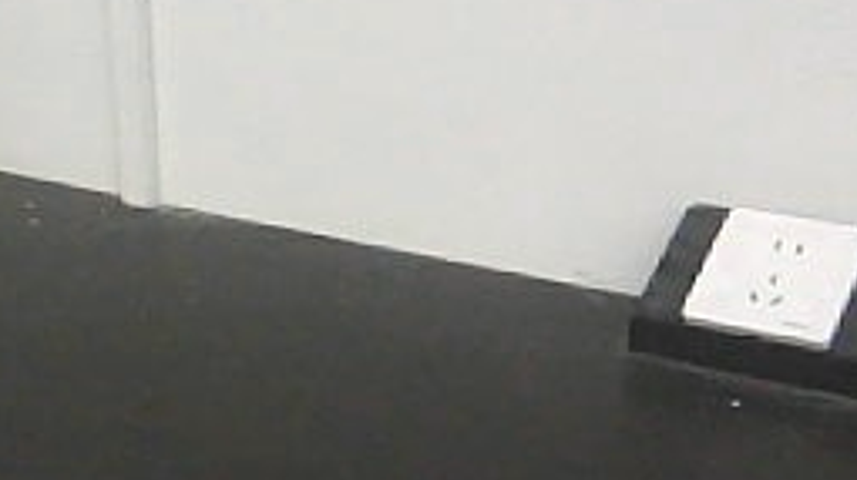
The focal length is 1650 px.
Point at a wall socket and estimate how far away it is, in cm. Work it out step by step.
Pixel: (781, 276)
Edge pixels: (706, 261), (851, 290)
Apparent size = sqrt((851 - 706)^2 + (290 - 261)^2) = 148 px
True size: about 8.3 cm
Depth = focal length * true size / apparent size = 1650 * 8.3 / 148 = 92.5 cm
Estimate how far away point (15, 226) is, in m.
1.227
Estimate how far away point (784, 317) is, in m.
0.938
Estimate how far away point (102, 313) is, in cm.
106.1
